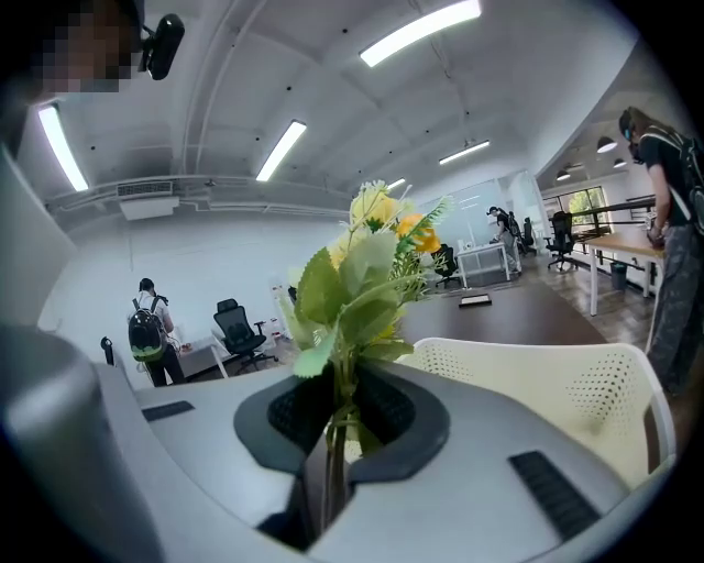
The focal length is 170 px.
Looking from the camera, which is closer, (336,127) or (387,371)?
(387,371)

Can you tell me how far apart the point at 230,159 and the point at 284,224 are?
192.2 centimetres

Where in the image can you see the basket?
(551, 375)

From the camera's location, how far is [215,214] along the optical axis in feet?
9.203

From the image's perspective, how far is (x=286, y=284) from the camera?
12.205 feet

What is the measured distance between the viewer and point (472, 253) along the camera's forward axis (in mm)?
3193

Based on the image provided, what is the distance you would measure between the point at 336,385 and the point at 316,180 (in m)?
5.024

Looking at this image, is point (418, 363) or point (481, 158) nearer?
point (418, 363)

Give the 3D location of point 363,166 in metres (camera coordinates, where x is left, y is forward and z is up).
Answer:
(-0.369, 4.035, 3.036)

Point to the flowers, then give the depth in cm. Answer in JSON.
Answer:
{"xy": [369, 253], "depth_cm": 10.1}

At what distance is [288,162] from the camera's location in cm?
329.8

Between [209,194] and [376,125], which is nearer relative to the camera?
[209,194]

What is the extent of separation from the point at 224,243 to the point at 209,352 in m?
2.148

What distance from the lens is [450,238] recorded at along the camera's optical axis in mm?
4061

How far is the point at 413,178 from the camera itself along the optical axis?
4371mm

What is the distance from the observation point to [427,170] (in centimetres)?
404.6

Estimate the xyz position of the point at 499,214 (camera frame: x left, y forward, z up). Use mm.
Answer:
(-3292, 2793, 1384)

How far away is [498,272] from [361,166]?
4.455 meters

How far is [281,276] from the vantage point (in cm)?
366.7
